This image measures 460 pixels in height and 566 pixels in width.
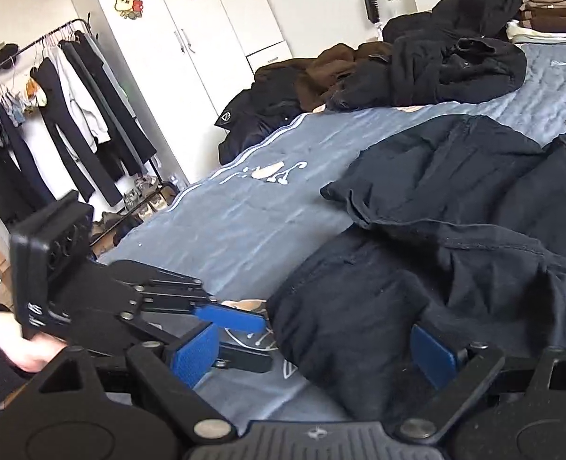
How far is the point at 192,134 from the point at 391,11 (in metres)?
1.404

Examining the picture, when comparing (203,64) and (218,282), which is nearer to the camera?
(218,282)

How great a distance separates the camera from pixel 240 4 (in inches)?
81.92

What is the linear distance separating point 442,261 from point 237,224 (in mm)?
346

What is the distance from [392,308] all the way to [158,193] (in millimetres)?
2158

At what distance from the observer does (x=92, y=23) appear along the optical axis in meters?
1.696

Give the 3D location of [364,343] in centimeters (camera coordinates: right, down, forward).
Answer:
(6.3, 8.9, 26.0)

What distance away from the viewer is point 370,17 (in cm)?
177.0

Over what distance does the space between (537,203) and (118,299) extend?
0.410 m

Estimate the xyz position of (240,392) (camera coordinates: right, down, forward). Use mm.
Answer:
(-40, 142, 284)

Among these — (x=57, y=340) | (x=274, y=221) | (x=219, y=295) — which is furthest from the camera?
(x=274, y=221)

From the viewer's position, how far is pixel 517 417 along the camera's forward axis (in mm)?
50

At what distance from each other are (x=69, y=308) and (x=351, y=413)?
21.4 cm

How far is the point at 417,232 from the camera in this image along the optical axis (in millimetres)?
284

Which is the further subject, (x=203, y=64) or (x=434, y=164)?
(x=203, y=64)

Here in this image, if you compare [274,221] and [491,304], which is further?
[274,221]

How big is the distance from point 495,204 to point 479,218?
0.028m

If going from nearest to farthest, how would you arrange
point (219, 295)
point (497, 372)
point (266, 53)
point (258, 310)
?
point (497, 372)
point (258, 310)
point (219, 295)
point (266, 53)

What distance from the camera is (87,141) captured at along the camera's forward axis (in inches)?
69.06

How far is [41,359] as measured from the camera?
0.711ft

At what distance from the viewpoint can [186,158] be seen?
6.796 feet

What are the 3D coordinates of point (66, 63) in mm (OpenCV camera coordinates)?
(-1213, -920, 1508)

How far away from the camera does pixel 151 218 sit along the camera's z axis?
0.750 metres
